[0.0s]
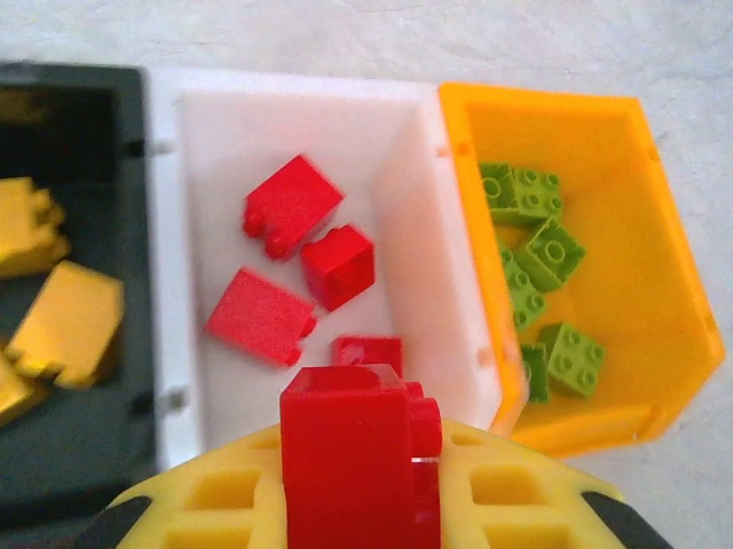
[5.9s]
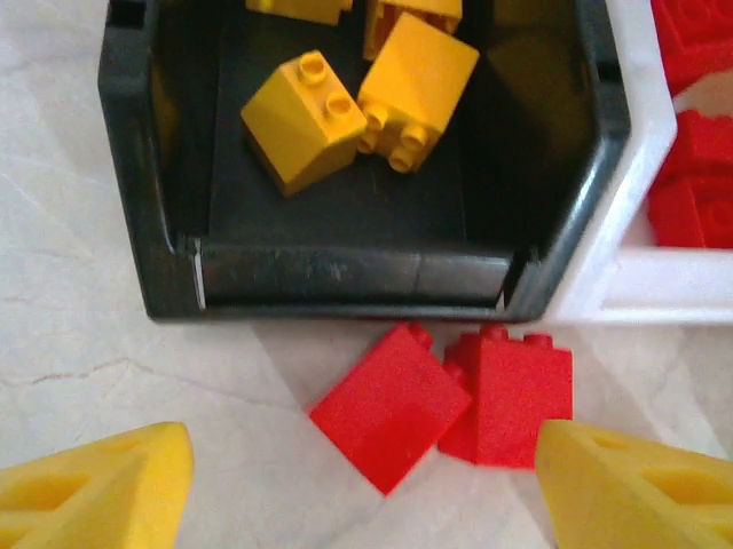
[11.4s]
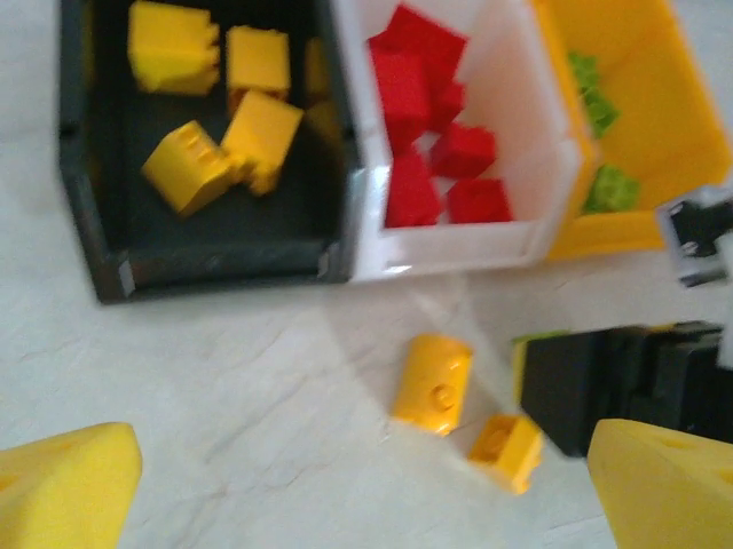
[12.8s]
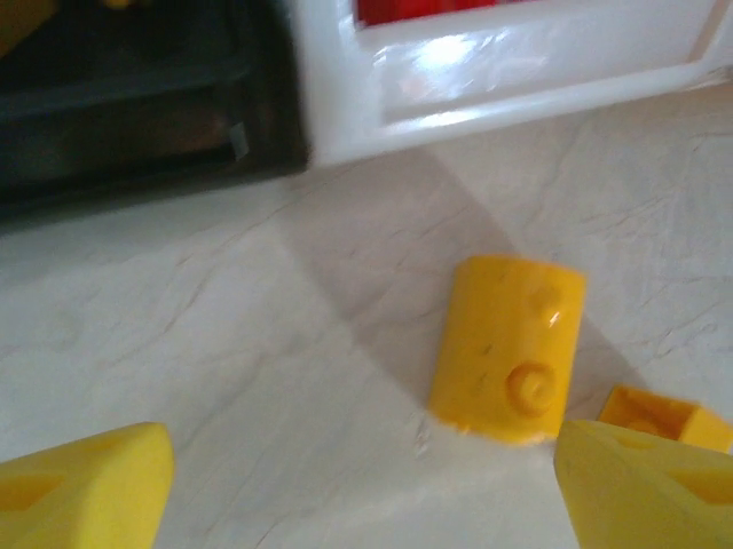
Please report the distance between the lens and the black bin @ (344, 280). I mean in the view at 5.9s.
Roughly 13.0 cm.
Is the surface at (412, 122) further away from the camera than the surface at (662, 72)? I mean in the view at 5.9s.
yes
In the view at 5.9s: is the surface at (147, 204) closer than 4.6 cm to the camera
no
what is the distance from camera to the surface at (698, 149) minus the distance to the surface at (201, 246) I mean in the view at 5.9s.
The gap is 5.6 cm.
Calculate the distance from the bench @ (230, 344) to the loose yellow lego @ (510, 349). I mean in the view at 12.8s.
I get 7.7 cm.
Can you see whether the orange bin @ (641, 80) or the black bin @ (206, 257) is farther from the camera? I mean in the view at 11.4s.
The orange bin is further.
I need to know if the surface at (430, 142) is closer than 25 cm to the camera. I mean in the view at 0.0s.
yes
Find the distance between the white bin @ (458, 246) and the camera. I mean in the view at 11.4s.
24.8 cm, roughly.
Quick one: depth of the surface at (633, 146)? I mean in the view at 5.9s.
The camera is 11.1 cm from the surface at (633, 146).
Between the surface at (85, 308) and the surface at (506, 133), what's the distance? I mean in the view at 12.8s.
About 13.9 cm.
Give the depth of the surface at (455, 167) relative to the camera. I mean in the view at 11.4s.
28.4 cm from the camera.
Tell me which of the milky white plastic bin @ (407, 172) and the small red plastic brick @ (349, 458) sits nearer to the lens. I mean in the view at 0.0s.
The nearer one is the small red plastic brick.
